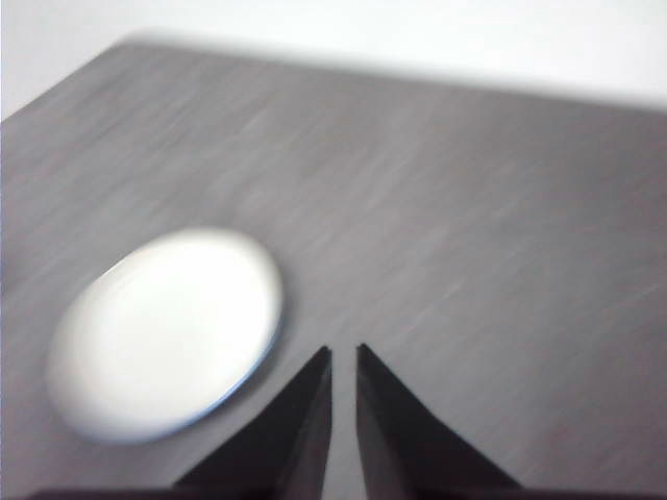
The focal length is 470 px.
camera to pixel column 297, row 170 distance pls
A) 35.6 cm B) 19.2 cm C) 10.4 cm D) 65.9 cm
D

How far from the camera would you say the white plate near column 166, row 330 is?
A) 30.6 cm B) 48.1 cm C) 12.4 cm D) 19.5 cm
B

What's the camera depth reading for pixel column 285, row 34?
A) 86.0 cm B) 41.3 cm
A

